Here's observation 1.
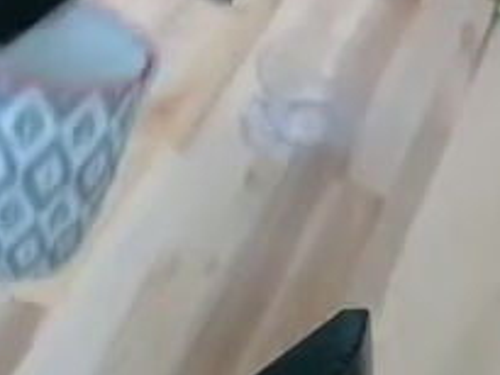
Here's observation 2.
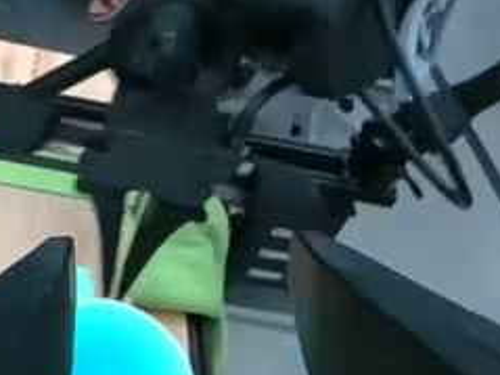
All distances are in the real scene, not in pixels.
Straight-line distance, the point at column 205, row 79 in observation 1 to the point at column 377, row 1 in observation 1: 17.2 cm.
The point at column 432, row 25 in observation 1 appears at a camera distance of 69.1 cm.
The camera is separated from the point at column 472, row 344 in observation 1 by 39.0 cm.
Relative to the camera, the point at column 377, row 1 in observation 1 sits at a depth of 70.4 cm.
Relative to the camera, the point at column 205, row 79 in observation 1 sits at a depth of 66.2 cm.
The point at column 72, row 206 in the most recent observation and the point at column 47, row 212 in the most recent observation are 2.1 cm apart.
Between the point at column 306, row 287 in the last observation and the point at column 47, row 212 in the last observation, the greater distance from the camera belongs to the point at column 47, row 212 in the last observation.
